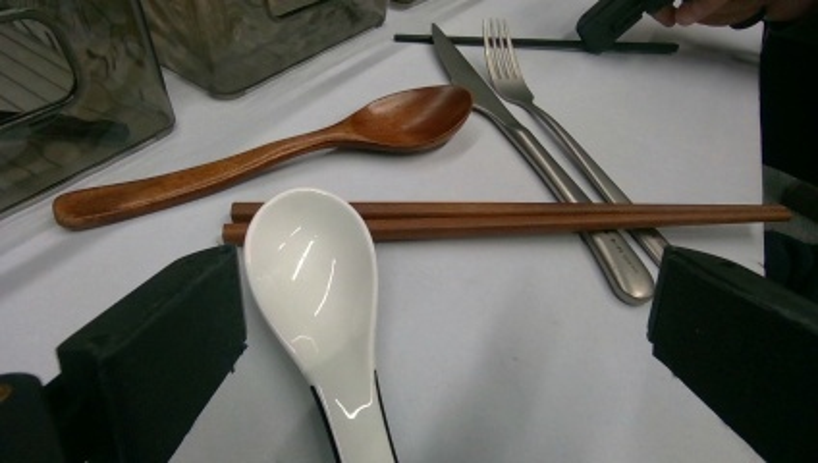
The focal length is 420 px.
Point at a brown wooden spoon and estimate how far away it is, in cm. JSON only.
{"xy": [409, 120], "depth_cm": 20.6}
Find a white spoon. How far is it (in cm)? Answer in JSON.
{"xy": [307, 245], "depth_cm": 14.5}
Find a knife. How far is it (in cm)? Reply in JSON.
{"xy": [626, 272], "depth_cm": 17.1}
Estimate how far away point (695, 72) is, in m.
0.330
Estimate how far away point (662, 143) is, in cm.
25.2
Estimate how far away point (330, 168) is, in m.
0.192
